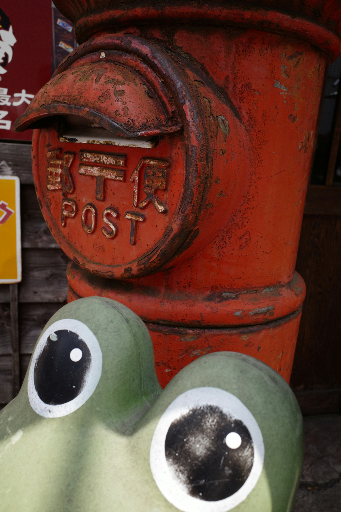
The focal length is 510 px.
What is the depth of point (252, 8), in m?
0.729
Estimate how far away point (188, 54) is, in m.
0.764
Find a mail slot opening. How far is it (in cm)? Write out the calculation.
Position in the image: (96, 134)
Opposite edges: (58, 126), (155, 145)
Size in pixels = √((155 - 58)² + (145 - 126)²) = 99 px
Actual size ≈ 15.7 cm
Distance = focal length × actual size / size in pixels = 510 × 15.7 / 99 = 80.9 cm
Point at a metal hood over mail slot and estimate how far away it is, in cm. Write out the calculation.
Position in the image: (105, 99)
Opposite edges: (36, 96), (170, 101)
Size in pixels = √((170 - 36)² + (101 - 96)²) = 134 px
Actual size ≈ 18.8 cm
Distance = focal length × actual size / size in pixels = 510 × 18.8 / 134 = 71.6 cm
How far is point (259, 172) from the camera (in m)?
0.799
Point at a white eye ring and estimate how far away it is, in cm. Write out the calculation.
Position in the image: (89, 377)
Opposite edges: (50, 417), (82, 322)
Size in pixels = √((82 - 50)² + (417 - 322)²) = 100 px
Actual size ≈ 11.4 cm
Distance = focal length × actual size / size in pixels = 510 × 11.4 / 100 = 58.1 cm
